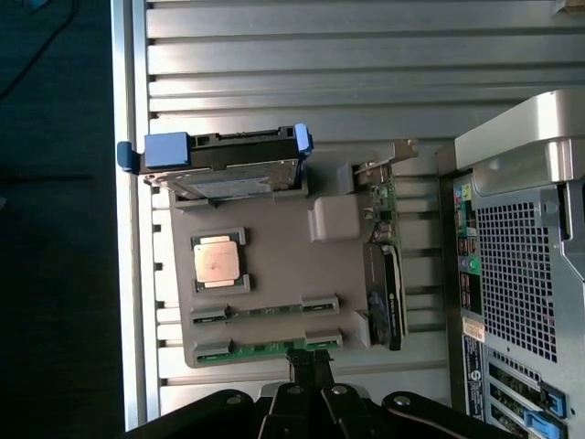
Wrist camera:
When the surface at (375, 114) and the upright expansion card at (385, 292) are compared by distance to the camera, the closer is the upright expansion card at (385, 292).
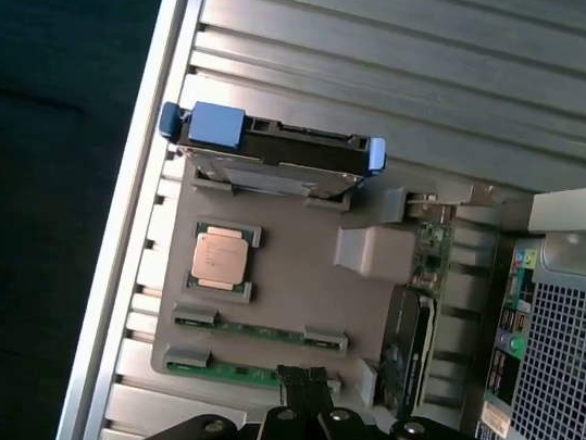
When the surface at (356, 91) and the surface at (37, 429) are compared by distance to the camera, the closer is the surface at (356, 91).
